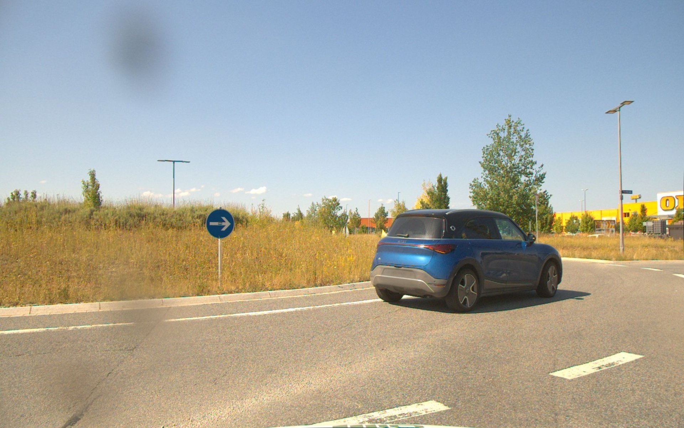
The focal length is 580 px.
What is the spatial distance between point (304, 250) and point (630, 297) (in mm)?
8317

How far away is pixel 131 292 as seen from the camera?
1057cm

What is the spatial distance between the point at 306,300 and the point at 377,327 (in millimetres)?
2749

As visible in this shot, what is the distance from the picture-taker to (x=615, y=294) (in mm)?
11339

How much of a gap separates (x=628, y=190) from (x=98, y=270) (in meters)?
24.5

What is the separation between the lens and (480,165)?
53439 millimetres

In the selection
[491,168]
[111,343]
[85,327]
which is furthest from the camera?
[491,168]

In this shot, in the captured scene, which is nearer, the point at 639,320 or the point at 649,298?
the point at 639,320

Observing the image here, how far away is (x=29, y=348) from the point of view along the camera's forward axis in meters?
6.75

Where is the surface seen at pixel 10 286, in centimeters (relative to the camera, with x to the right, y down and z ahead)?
(-678, 145, 1158)

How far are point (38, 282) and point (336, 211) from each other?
65177 millimetres

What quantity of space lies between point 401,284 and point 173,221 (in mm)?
10517

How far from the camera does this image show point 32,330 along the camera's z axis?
779 centimetres

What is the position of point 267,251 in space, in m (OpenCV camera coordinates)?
(-2.07, 1.01, 14.81)

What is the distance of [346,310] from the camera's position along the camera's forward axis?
9410 millimetres

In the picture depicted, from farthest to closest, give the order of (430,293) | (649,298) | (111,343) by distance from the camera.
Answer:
(649,298) → (430,293) → (111,343)

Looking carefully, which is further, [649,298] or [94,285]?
[94,285]

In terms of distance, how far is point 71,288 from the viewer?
10678mm

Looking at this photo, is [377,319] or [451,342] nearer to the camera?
[451,342]

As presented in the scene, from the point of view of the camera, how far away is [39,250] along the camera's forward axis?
13.1 meters

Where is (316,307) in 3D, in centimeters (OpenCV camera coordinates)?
(-52, 155, 964)

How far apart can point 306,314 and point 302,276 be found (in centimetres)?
343

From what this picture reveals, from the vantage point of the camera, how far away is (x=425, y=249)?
8965 millimetres
